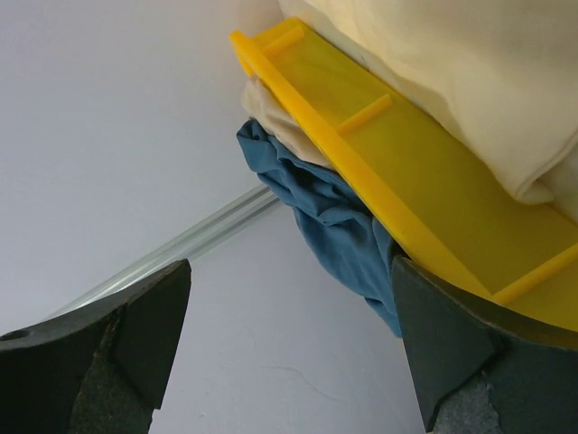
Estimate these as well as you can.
Camera-wise, the yellow crate @ (433,172) or the point at (175,239), which is closer? Answer in a sentence.
Between the yellow crate @ (433,172) and the point at (175,239), the one closer to the camera is the yellow crate @ (433,172).

Do you think the point at (51,211) or the teal-blue t-shirt @ (339,231) is closer to the camera? Answer in a sentence.
The point at (51,211) and the teal-blue t-shirt @ (339,231) differ in depth, and the closer of them is the teal-blue t-shirt @ (339,231).

Which has the lower depth value, the point at (538,122) or the point at (135,125)? Answer in a sentence.
Between the point at (135,125) and the point at (538,122), the nearer to the camera turns out to be the point at (538,122).

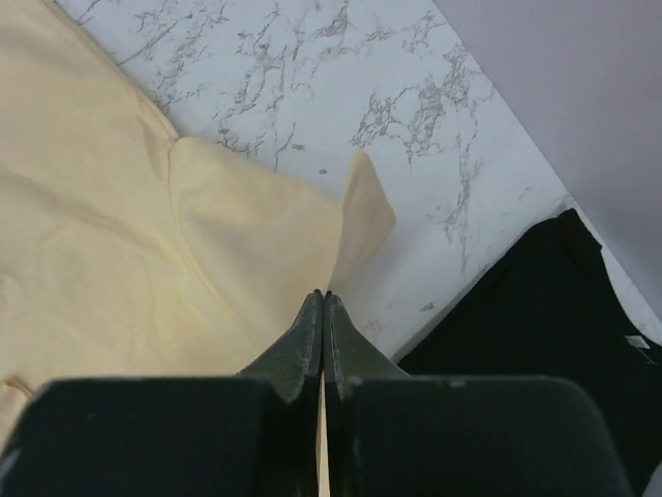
Camera-wise, the cloth @ (259,227) or the black shirt @ (547,331), which is closer? Answer in a sentence.
Between the cloth @ (259,227) and the black shirt @ (547,331), the one closer to the camera is the cloth.

Do you think the point at (442,253) or the point at (284,371) is closer to the camera? Answer in a sentence.
The point at (442,253) and the point at (284,371) differ in depth, and the closer of them is the point at (284,371).

Which has the lower depth value, the point at (108,232) or the point at (394,18)? Answer in a sentence.
Between the point at (394,18) and the point at (108,232), the nearer to the camera turns out to be the point at (108,232).

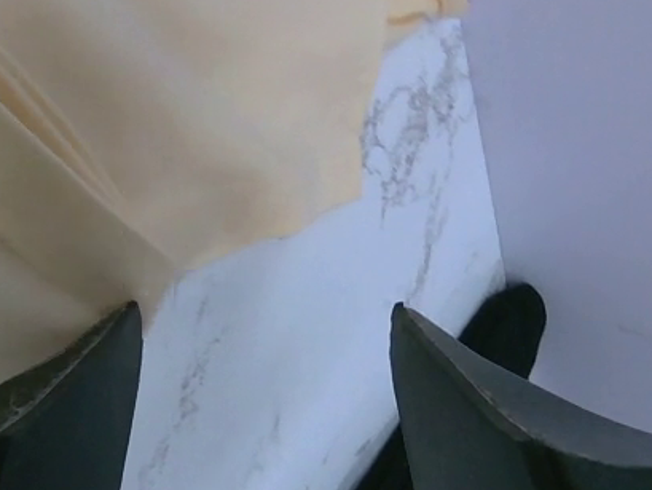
Camera-wise, the point at (195,5) or the shirt @ (85,40), which is closer? Answer in a sentence.
Between the point at (195,5) and the shirt @ (85,40), the one closer to the camera is the shirt @ (85,40).

Do you think the point at (493,479) or the point at (625,85) is closer to the camera? Answer in a sentence.
The point at (493,479) and the point at (625,85) differ in depth, and the closer of them is the point at (493,479).

Which has the lower depth value, the point at (168,272) or the point at (592,42)? Answer in a sentence.
Between the point at (592,42) and the point at (168,272), the nearer to the camera turns out to be the point at (168,272).

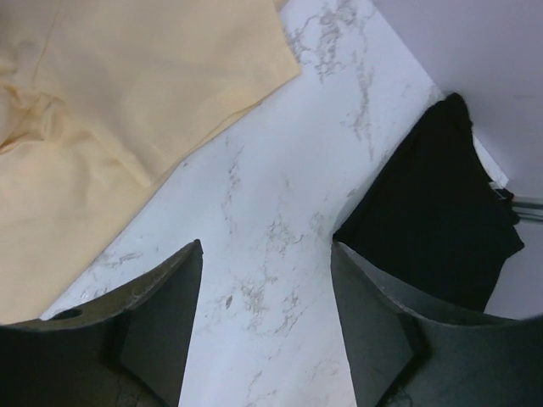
Camera-wise, the point at (243,214) or the black shirt @ (433,220), which is closer? Answer in a sentence.
Between the point at (243,214) and the black shirt @ (433,220), the one closer to the camera is the point at (243,214).

Do you think the point at (476,219) or the point at (461,48) is closer to the camera? Answer in a sentence.
The point at (476,219) and the point at (461,48) differ in depth, and the closer of them is the point at (461,48).

Which has the lower depth value, the point at (76,22) or the point at (478,40)? Answer in a sentence.
Between the point at (478,40) and the point at (76,22), the nearer to the camera turns out to be the point at (76,22).

